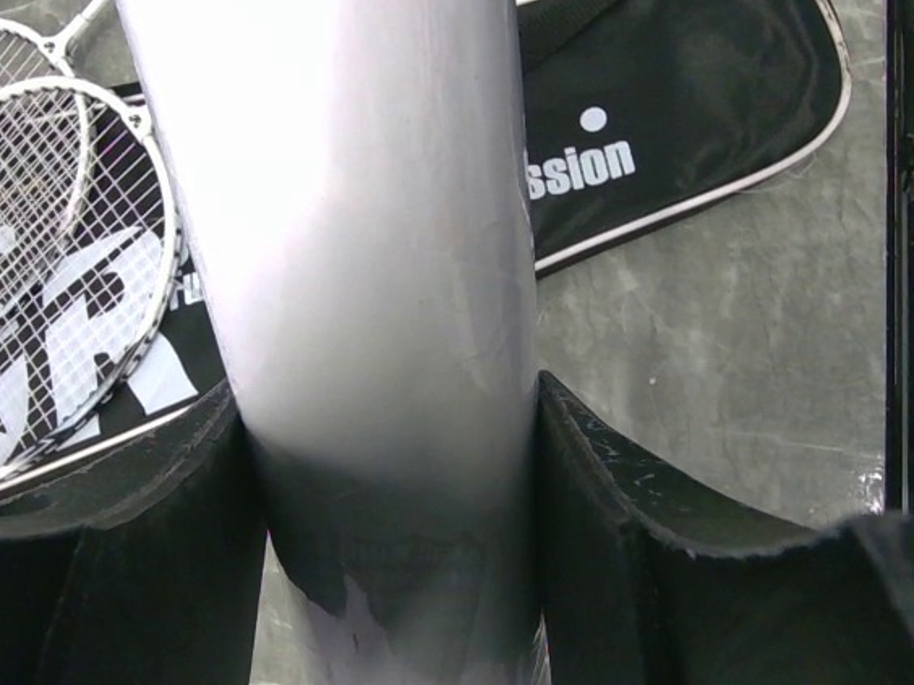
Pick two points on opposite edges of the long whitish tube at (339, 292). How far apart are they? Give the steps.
Physical size ≈ 4.9 cm
Edge pixels: (207, 303), (534, 278)
Size in the image = √((534 − 207)² + (303 − 278)²) = 328 px
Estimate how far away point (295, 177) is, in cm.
8.9
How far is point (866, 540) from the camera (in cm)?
4.0
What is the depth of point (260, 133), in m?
0.09
